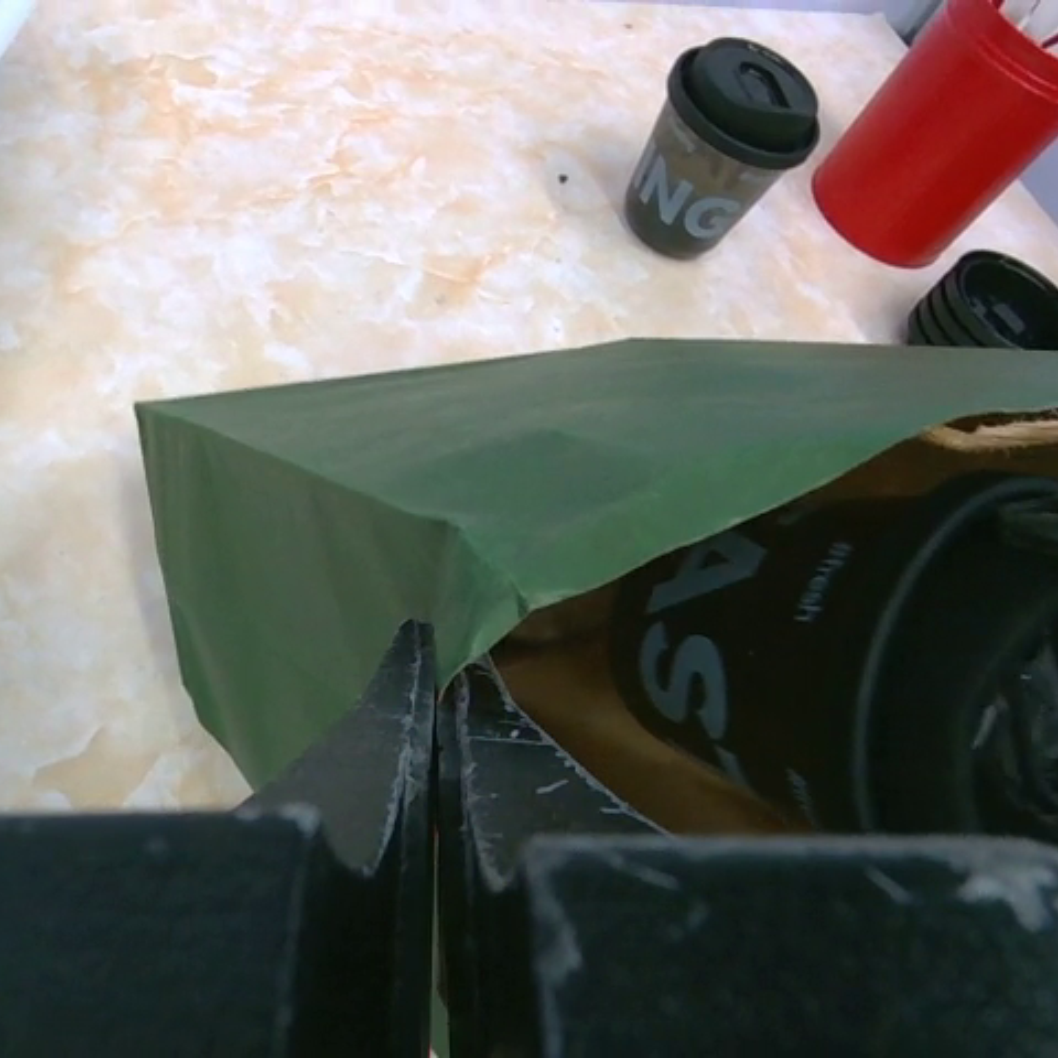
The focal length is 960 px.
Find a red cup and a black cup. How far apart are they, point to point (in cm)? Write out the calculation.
Red cup: at (977, 100), depth: about 55.8 cm
Black cup: at (737, 122), depth: about 49.4 cm
Difference in the image plane: about 16.9 cm
Depth difference = 55.8 - 49.4 = 6.4 cm
Straight-line distance = sqrt(difference in the image plane^2 + depth difference^2) = sqrt(16.9^2 + 6.4^2) = 18.1 cm
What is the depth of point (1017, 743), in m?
0.17
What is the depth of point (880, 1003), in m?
0.03
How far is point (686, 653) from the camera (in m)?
0.22
